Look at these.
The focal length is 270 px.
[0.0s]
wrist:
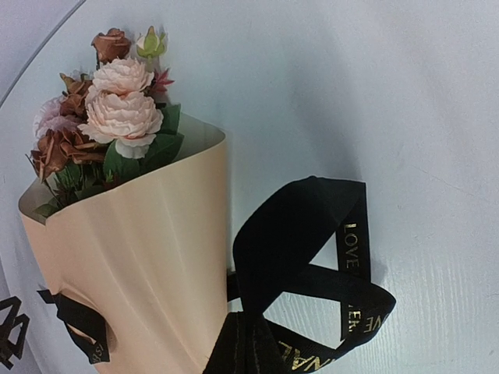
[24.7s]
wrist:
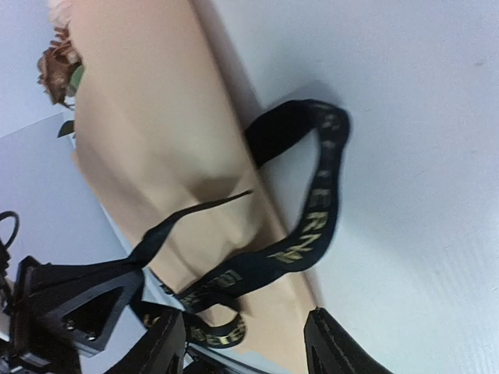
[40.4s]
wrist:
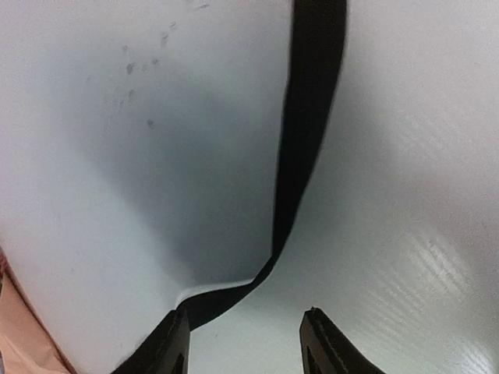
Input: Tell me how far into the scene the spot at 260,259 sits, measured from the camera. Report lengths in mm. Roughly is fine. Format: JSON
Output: {"answer_mm": 118}
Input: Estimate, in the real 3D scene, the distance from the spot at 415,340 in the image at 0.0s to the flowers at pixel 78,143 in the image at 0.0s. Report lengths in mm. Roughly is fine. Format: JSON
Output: {"answer_mm": 344}
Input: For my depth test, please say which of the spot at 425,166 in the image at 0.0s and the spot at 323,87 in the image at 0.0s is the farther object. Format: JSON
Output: {"answer": "spot at 323,87 in the image at 0.0s"}
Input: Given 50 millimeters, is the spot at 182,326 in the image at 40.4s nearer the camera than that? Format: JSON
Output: {"answer": false}
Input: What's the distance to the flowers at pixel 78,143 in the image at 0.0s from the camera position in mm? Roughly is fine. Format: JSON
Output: {"answer_mm": 217}
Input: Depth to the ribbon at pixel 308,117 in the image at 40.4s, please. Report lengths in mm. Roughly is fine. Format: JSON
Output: {"answer_mm": 96}
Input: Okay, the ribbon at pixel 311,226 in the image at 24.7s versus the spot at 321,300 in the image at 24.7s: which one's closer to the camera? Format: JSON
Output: {"answer": "ribbon at pixel 311,226 in the image at 24.7s"}
